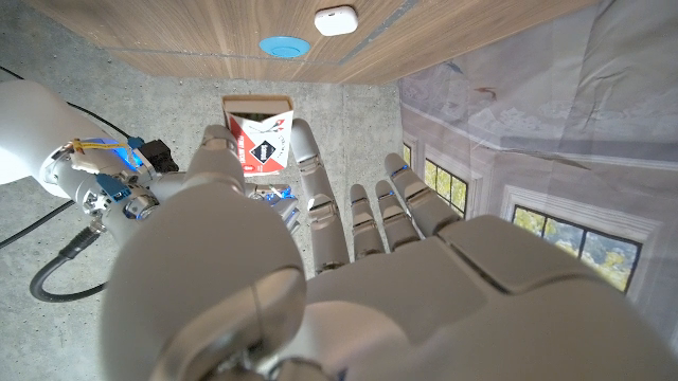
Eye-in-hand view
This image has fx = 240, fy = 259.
pixel x=587, y=24 z distance from camera: 0.34 m
distance from camera to pixel x=601, y=268: 0.35 m
line length pixel x=504, y=183 to pixel x=467, y=199: 0.10 m
depth at pixel x=55, y=218: 0.66 m
pixel x=166, y=22 depth value: 0.35 m
depth of pixel x=100, y=66: 0.63 m
depth at pixel x=467, y=199: 0.57 m
pixel x=504, y=183 depth: 0.47 m
